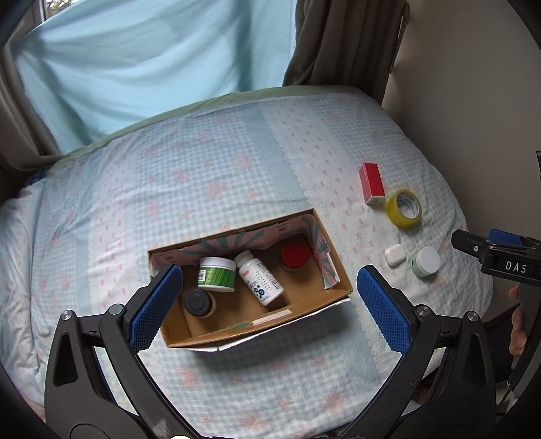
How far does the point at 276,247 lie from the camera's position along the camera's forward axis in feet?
1.39

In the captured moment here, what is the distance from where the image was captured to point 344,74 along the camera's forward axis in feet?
2.50

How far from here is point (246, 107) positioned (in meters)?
0.64

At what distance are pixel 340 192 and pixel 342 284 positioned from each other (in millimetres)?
254

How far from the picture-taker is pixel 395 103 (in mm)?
775

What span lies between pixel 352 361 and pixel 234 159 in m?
0.56

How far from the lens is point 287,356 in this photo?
0.32 meters

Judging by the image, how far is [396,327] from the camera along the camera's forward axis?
63 millimetres

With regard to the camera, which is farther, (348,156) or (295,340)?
(348,156)

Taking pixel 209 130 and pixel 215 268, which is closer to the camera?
pixel 215 268

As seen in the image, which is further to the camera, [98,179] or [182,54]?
[182,54]

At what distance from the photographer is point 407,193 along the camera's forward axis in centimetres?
46.2

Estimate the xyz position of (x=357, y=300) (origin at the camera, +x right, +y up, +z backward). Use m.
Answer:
(0.181, -0.193, -0.374)

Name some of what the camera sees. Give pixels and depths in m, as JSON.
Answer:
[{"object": "dark-lidded jar", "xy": [199, 303], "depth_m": 0.321}, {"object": "cardboard box", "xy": [338, 270], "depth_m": 0.322}, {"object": "brown curtain", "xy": [338, 40], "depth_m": 0.574}, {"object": "red-lidded jar", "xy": [294, 255], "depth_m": 0.380}, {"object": "white-lidded jar", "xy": [425, 261], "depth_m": 0.369}, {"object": "white earbud case", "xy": [395, 255], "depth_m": 0.408}]

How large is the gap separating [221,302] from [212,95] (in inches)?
35.12

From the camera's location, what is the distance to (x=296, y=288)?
38.7cm

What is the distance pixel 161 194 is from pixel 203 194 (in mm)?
117

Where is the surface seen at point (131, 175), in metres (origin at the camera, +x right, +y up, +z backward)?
(-0.406, 0.094, -0.507)
